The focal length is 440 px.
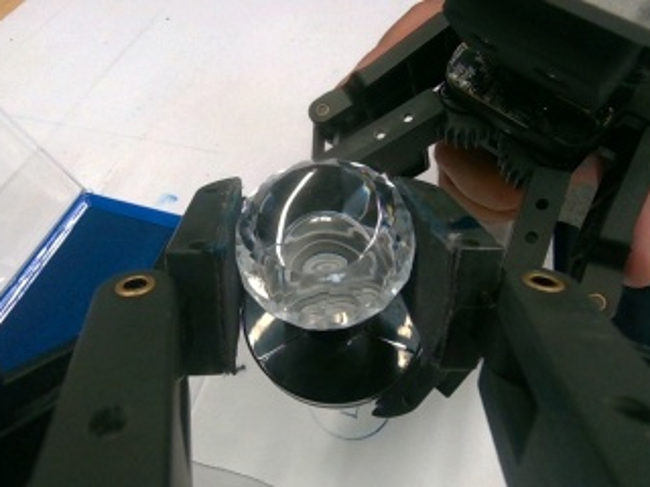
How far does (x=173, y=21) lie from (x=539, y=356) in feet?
1.425

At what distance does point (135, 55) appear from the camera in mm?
366

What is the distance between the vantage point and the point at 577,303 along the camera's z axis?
0.239ft

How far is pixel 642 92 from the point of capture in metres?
0.129

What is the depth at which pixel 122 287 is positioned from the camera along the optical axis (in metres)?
0.075

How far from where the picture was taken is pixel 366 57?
0.516ft

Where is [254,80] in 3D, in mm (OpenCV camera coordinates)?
(-56, -129, 344)

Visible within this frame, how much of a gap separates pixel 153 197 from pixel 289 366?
20.7cm

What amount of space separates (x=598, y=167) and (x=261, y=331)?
0.369ft

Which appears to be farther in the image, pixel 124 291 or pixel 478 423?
pixel 478 423

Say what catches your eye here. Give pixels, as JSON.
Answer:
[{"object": "faceted glass ball", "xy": [326, 248]}]

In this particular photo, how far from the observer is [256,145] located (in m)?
0.302

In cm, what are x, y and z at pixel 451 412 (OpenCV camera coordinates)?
(5.7, 7.6, 20.1)

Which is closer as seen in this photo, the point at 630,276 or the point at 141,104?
the point at 630,276

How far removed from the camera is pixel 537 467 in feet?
0.211

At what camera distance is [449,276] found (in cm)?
8.1

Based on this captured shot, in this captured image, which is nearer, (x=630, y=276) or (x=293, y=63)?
(x=630, y=276)

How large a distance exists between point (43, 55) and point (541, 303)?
44.5 cm
